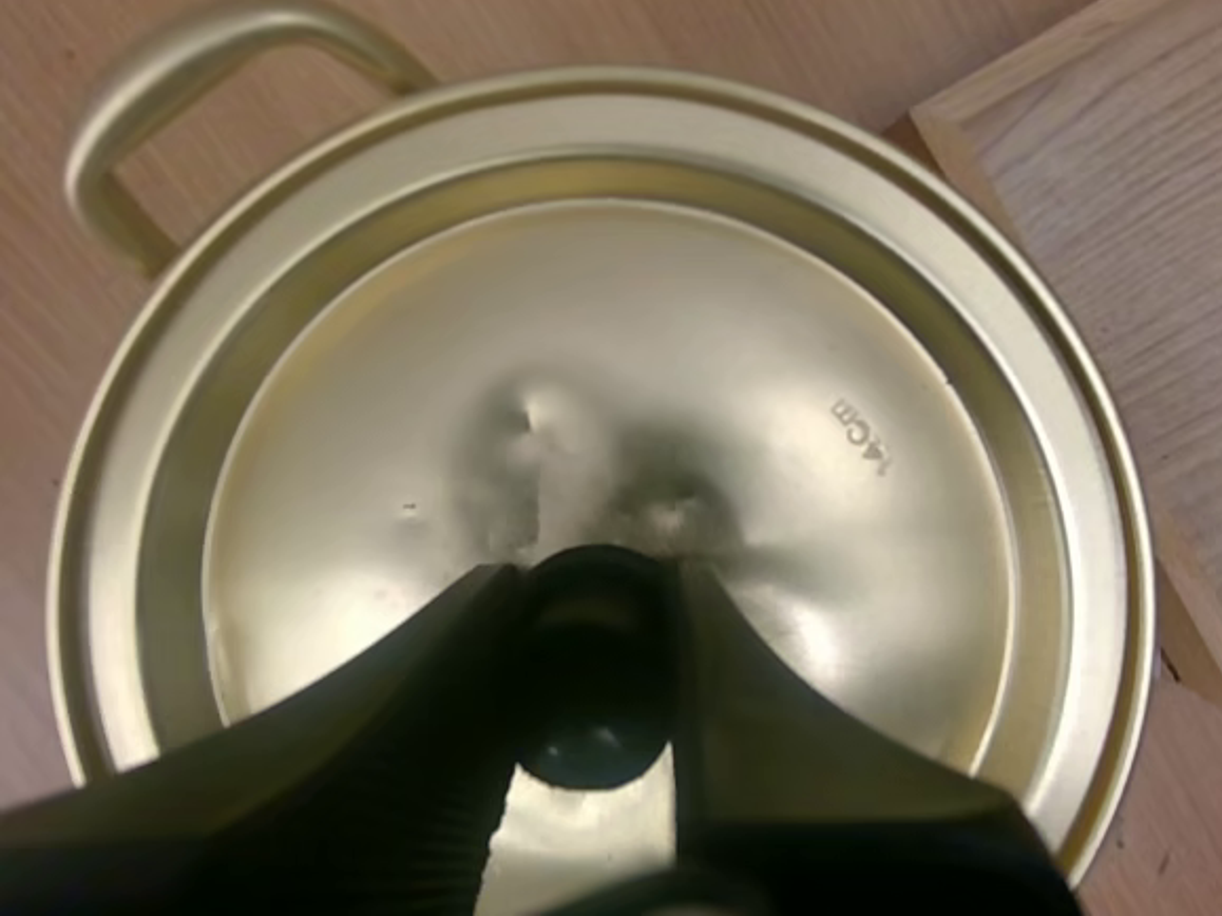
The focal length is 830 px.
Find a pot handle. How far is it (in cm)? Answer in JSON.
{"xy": [184, 60], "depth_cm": 10.6}
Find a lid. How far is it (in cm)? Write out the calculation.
Position in the image: (655, 313)
Edge pixels: (100, 395), (1138, 502)
Span in pixels = √((1138 - 100)² + (502 - 395)²) = 1044 px
Actual span ≈ 16.4 cm
Depth = focal length · actual span / span in pixels = 830 · 16.4 / 1044 = 13.0 cm
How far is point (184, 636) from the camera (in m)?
0.13
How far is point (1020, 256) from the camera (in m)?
0.13
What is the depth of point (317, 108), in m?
0.20
